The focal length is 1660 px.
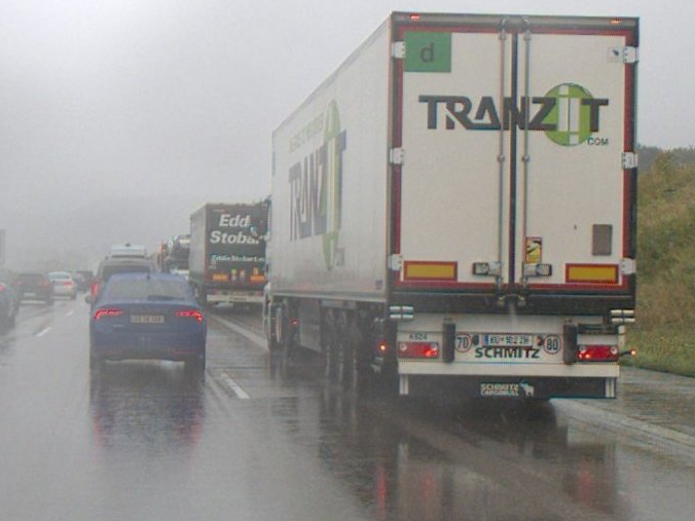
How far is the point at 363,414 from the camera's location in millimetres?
17074

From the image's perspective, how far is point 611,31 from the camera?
17.5 m

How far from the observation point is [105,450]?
23705mm

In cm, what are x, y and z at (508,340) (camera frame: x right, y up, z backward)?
(164, -79, -1739)

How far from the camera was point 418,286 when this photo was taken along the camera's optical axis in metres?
17.2

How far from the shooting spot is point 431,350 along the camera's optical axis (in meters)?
17.2

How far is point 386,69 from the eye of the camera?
673 inches

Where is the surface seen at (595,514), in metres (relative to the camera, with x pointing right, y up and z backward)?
(1.55, -1.52, -10.69)

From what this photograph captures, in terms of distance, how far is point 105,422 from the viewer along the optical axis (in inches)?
938

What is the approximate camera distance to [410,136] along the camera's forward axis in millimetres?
17207

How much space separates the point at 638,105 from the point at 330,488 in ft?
16.1

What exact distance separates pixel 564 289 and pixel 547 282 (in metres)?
0.20

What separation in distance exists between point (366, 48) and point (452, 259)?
3310 mm

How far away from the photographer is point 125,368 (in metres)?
23.8

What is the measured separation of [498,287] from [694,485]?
8.86 feet

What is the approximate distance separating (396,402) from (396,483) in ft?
2.64

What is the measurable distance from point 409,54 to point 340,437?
149 inches

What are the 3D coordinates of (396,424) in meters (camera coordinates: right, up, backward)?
(0.49, -1.61, -17.13)
